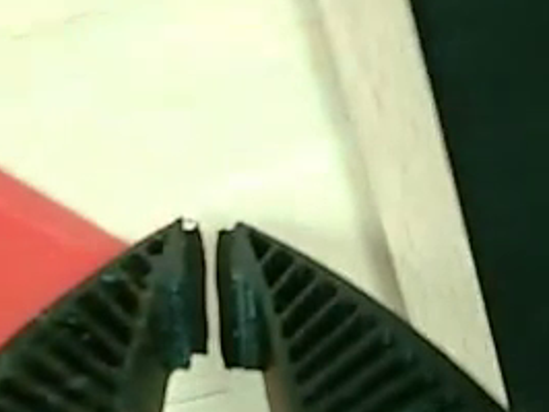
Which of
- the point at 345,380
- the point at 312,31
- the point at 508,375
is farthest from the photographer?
the point at 508,375

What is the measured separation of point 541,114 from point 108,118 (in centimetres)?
6.2

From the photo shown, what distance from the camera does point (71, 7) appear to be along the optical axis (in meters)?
0.123

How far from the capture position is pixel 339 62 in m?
0.125

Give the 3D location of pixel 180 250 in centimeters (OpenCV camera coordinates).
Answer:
(-1.2, 0.6, 12.5)

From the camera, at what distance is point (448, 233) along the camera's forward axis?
138 millimetres

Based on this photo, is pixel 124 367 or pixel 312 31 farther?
pixel 312 31

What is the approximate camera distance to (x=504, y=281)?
14.9cm

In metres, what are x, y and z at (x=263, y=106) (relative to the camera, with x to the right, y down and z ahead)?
(-0.002, -0.014, 0.132)

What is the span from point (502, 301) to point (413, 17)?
1.97 inches

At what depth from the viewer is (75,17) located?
0.124m

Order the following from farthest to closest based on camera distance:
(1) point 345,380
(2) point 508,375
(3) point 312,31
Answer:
(2) point 508,375
(3) point 312,31
(1) point 345,380

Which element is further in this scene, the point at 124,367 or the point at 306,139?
the point at 306,139

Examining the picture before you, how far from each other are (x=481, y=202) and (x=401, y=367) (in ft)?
0.151

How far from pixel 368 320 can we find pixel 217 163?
37 mm

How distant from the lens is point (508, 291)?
0.491ft

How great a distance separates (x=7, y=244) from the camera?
0.134 meters

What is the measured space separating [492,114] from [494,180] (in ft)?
0.035

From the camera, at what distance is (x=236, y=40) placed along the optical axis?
4.99 inches

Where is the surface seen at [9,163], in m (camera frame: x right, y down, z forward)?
(-0.038, -0.006, 0.133)

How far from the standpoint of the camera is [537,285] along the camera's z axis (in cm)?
14.9

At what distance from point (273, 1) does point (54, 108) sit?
0.034 m

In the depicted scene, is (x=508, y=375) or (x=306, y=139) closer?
(x=306, y=139)
